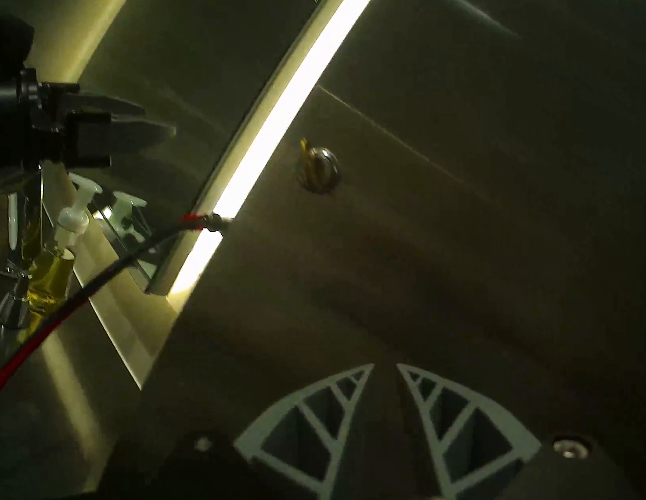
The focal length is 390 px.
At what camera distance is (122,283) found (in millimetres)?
614

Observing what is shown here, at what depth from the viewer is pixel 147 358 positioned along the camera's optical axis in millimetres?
539

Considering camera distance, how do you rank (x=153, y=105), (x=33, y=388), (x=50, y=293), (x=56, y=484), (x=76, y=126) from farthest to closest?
(x=153, y=105) → (x=50, y=293) → (x=33, y=388) → (x=56, y=484) → (x=76, y=126)

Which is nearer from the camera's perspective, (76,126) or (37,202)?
(76,126)

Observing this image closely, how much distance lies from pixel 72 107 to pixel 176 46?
49.3 centimetres

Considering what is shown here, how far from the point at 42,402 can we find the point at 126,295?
0.681 feet

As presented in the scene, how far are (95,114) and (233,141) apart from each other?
0.638ft

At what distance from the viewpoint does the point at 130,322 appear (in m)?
0.580

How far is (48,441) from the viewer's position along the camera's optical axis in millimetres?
378

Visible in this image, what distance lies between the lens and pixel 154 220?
0.615m

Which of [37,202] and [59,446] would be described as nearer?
[59,446]

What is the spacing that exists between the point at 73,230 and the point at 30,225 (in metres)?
0.136

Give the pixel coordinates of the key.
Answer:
(306,155)

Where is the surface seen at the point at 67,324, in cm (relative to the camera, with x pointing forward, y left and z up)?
(58.7, 38.9, -10.9)

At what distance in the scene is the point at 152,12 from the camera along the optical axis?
32.93 inches

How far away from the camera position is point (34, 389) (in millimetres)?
435

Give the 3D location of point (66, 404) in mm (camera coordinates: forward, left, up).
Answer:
(443, 306, -178)

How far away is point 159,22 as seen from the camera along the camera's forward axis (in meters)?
0.811
